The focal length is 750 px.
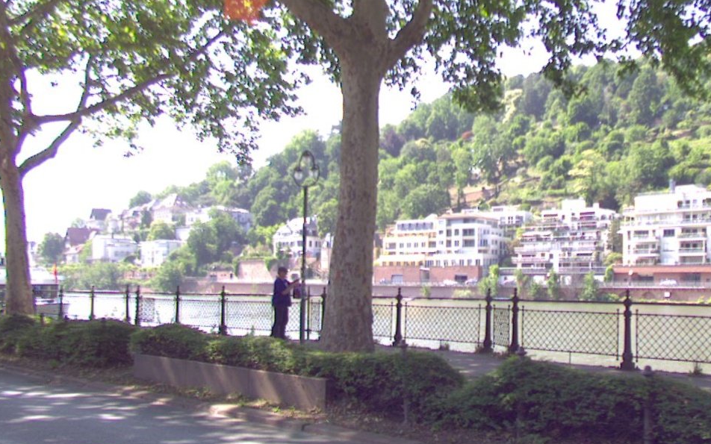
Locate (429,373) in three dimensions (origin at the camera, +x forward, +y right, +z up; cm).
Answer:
(741, 74, -148)

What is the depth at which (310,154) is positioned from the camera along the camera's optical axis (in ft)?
48.4

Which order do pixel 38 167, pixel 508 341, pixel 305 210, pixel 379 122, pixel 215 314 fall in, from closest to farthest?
pixel 379 122
pixel 508 341
pixel 305 210
pixel 215 314
pixel 38 167

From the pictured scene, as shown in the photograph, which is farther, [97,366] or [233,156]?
[233,156]

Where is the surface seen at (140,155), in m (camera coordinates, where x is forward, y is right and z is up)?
(29.59, -8.07, 2.42)

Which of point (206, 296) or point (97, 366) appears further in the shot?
point (206, 296)

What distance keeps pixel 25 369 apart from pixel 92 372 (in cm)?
203

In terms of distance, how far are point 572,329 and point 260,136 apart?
1718 centimetres

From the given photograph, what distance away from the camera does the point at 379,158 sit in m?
11.7

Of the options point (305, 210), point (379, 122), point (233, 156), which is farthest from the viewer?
point (233, 156)

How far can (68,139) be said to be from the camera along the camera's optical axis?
2415cm

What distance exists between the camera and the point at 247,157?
28.1 m

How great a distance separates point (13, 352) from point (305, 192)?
648 cm

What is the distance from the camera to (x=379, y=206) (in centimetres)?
1159

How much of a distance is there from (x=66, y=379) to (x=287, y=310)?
19.6ft

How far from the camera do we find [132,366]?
41.3 ft

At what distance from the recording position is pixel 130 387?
11034mm

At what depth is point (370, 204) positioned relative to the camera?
11468 millimetres

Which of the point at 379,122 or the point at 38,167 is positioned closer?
the point at 379,122

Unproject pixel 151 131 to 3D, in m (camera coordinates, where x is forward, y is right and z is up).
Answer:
(29.49, -7.64, 3.28)

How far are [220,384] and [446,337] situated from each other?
671 centimetres

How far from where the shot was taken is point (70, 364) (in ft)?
43.6

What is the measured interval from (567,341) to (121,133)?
72.9ft
